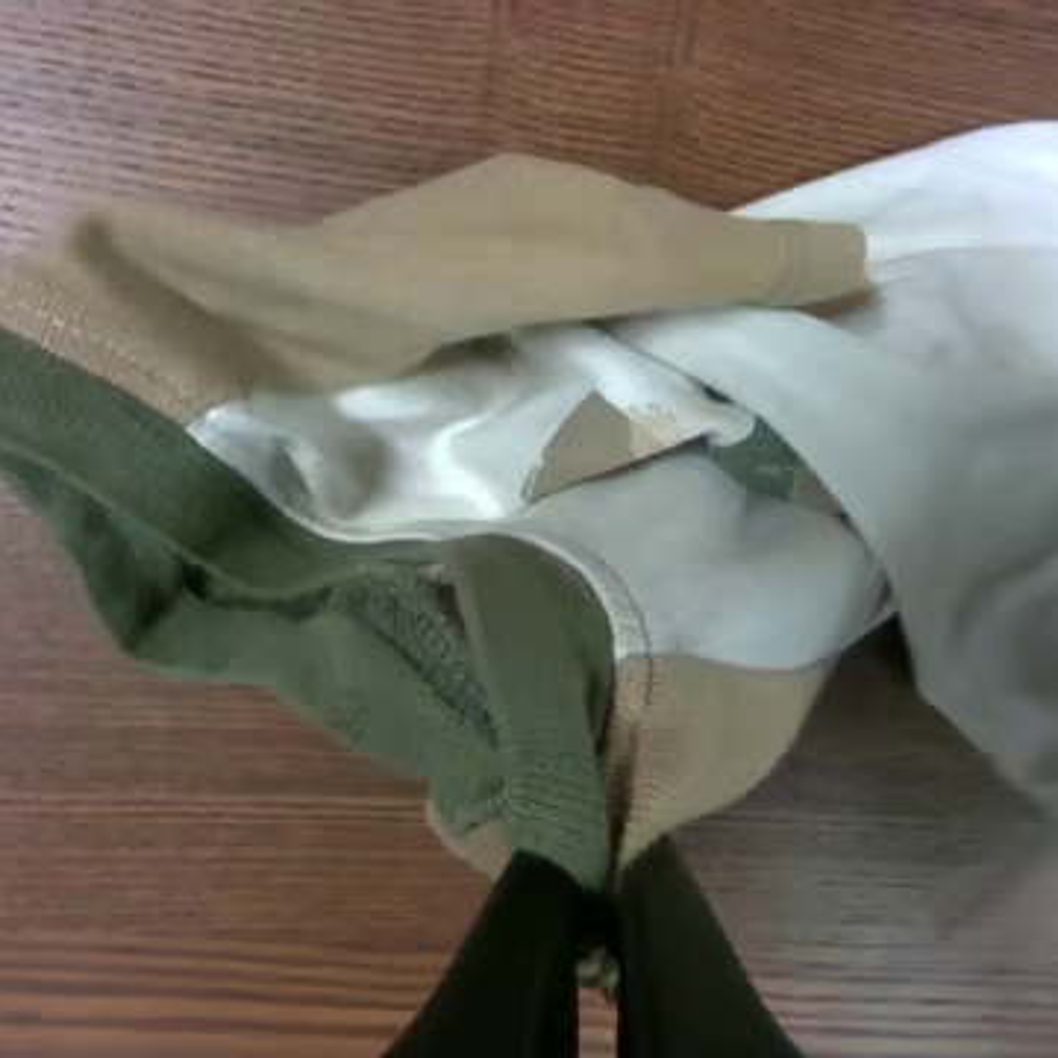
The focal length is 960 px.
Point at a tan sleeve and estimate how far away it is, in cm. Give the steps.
Position in the image: (216, 310)
Edge pixels: (26, 334), (797, 221)
Span in pixels = √((797 − 26)² + (334 − 221)²) = 779 px
Actual span ≈ 15.4 cm
Distance = focal length × actual span / span in pixels = 960 × 15.4 / 779 = 19.0 cm
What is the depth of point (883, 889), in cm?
24.0
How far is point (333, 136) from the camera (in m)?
0.187
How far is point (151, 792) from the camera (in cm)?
20.3
